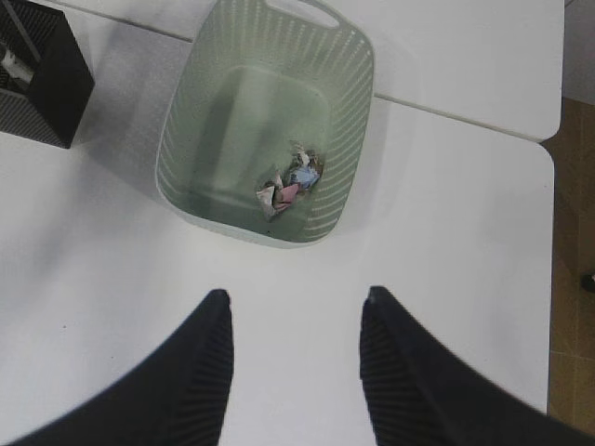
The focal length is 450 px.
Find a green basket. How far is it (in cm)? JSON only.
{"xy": [273, 78], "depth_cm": 47.7}
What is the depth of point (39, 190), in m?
0.41
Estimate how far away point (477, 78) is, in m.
0.53
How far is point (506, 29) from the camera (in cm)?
55.5
